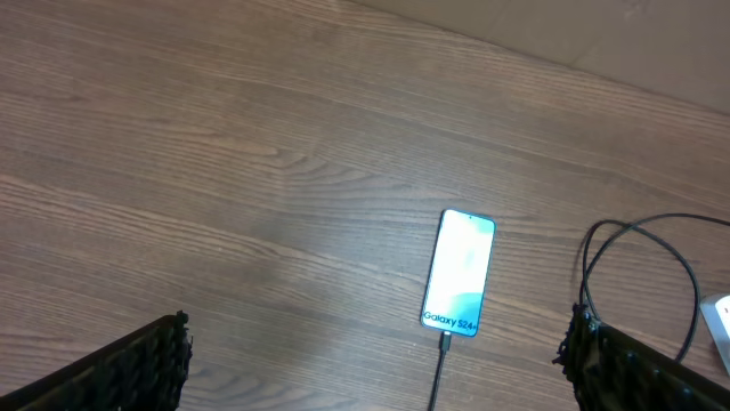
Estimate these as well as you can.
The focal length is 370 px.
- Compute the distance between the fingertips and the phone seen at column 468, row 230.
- 0.429m
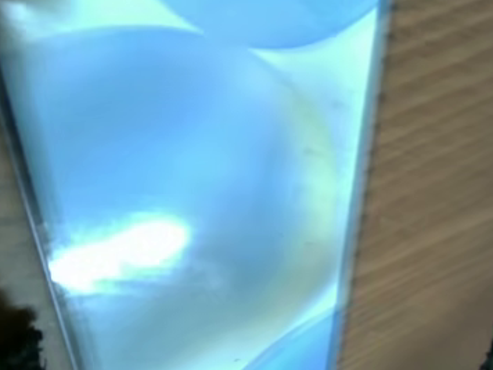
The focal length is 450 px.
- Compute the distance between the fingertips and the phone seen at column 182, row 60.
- 0.062m
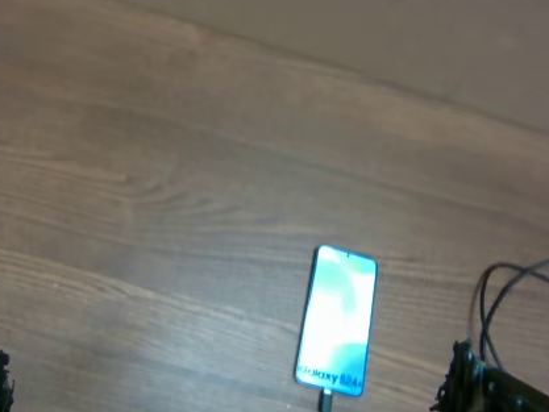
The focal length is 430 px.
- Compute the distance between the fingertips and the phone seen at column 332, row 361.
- 0.401m
